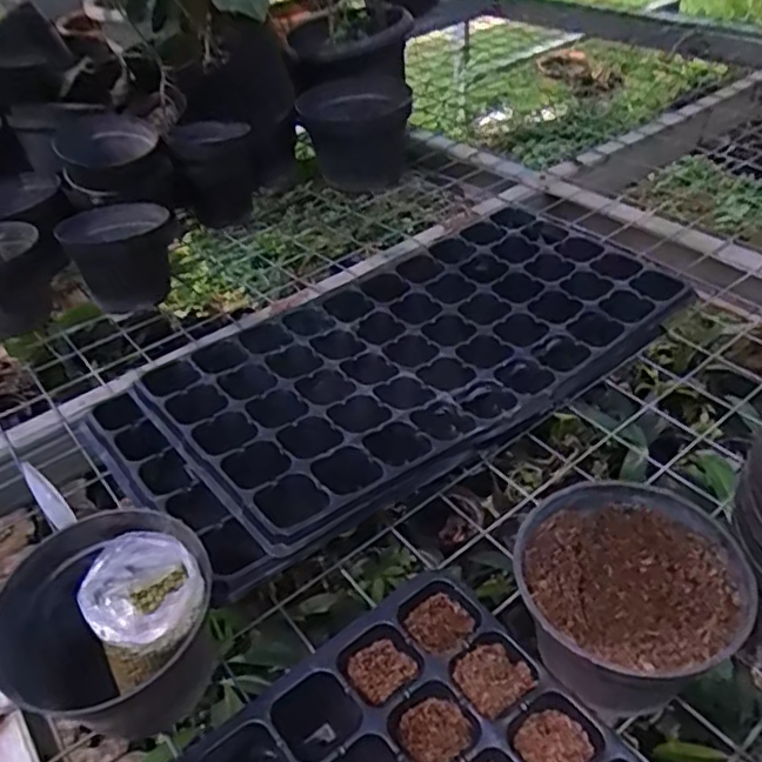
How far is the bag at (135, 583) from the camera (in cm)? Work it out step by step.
Edge pixels: (77, 593), (205, 593)
Physical size ≈ 7.4 cm
Size in pixels = 205 - 77 = 128 px
Focal length ≈ 700 px
Distance from the camera = focal length × physical size / size in pixels = 700 × 7.4 / 128 = 40.5 cm
